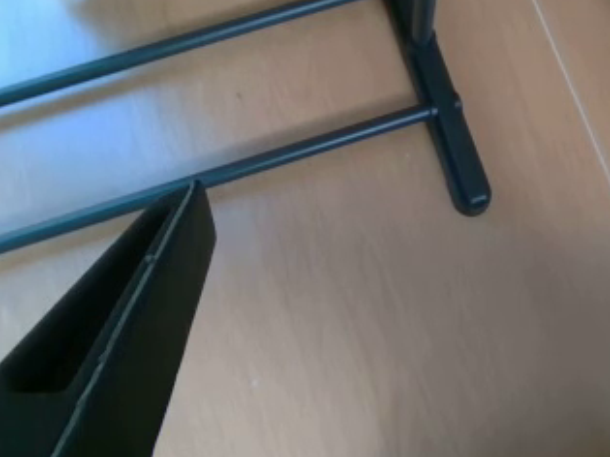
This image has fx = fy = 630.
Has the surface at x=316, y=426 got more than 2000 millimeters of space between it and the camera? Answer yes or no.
No

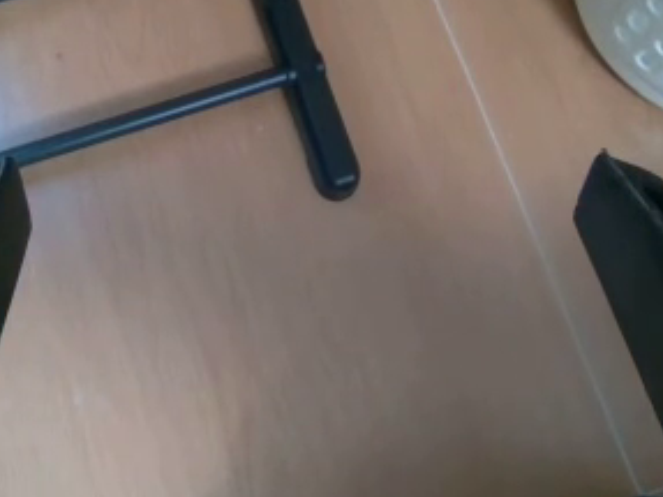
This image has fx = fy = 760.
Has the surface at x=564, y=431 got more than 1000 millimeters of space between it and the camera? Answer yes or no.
No

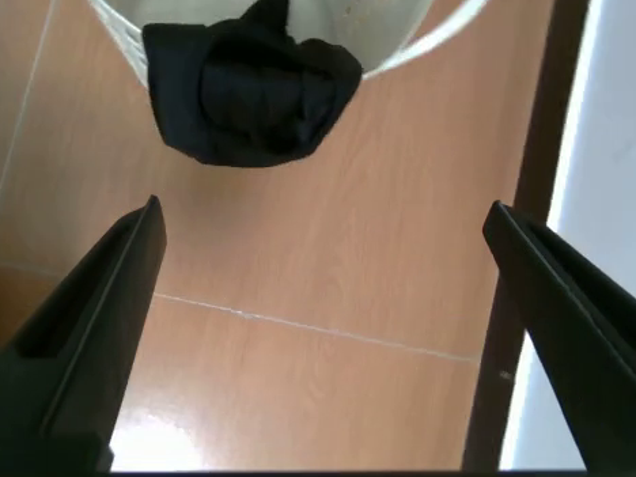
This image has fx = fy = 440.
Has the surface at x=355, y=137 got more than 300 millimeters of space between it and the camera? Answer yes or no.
Yes

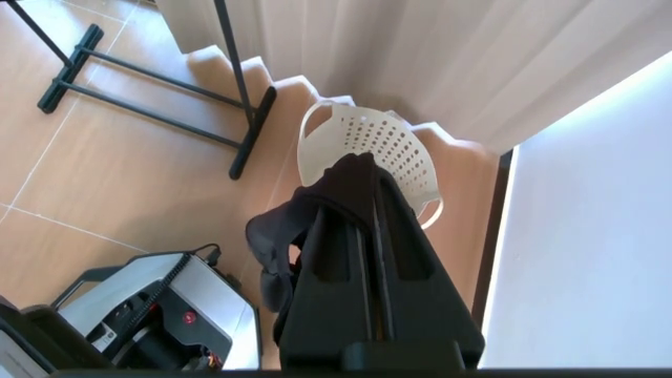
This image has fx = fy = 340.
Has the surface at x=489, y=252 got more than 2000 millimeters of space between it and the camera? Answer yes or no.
No

